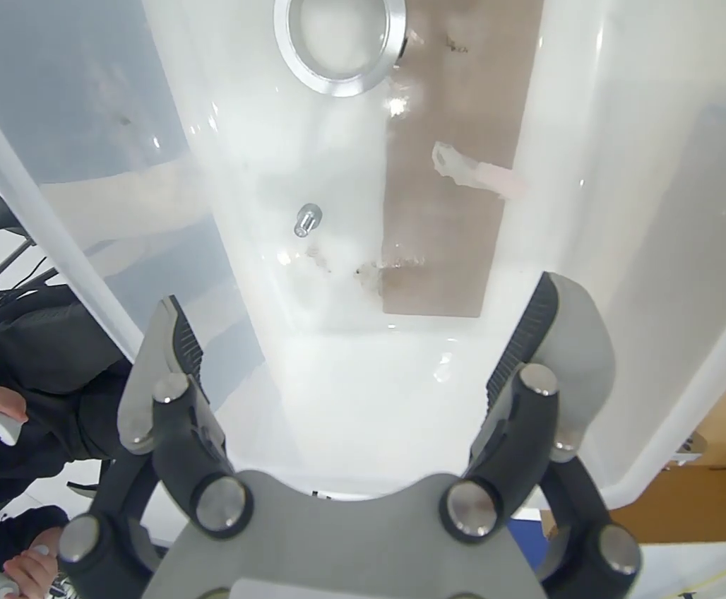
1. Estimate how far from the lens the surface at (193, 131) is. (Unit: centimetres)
It's roughly 15.3 cm from the lens.
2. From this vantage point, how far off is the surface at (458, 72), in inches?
Close to 5.3 in.
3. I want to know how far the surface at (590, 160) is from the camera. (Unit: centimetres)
It's 15.4 cm away.
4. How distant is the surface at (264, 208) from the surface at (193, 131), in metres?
My estimate is 0.052 m.
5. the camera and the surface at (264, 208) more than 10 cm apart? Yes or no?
yes
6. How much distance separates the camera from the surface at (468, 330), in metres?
0.233 m.
